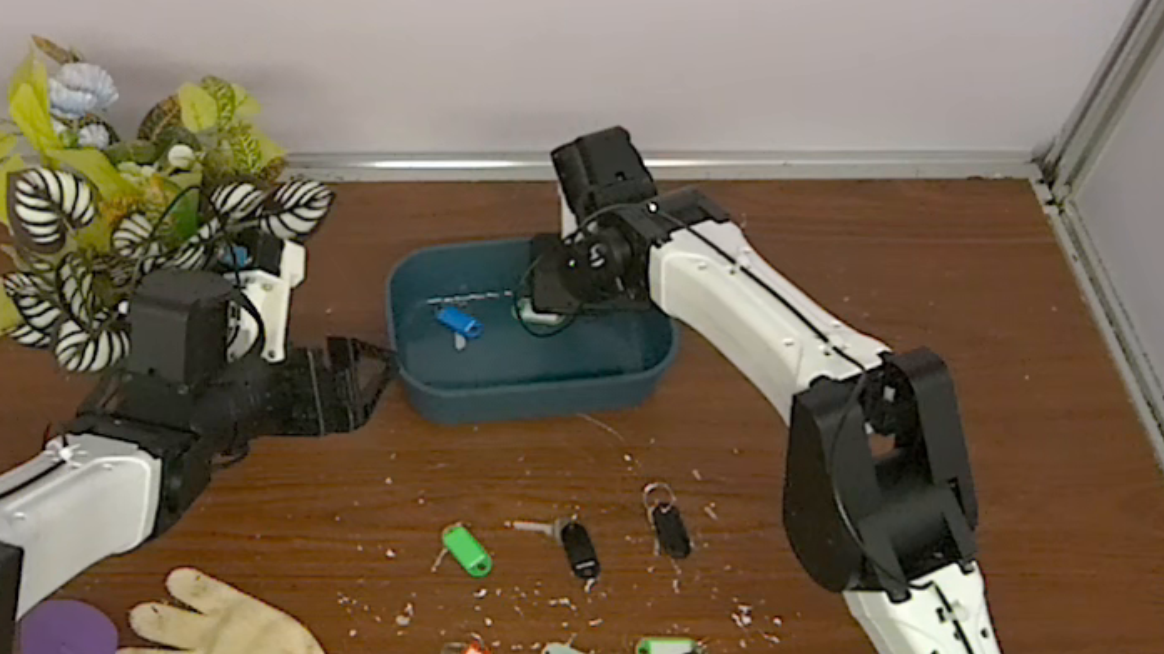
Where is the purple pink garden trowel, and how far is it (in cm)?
(72, 643), 90.2 cm
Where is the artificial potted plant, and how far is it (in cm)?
(92, 192), 86.7 cm
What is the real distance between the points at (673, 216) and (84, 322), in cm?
41.8
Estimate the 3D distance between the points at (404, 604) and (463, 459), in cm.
13.9
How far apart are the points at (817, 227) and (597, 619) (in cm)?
48.2
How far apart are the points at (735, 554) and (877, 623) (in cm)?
27.7
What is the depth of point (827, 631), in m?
0.928
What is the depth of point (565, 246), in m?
1.031
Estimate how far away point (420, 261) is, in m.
1.068
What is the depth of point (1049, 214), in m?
1.225
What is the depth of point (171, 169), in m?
0.966
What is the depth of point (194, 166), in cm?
96.2
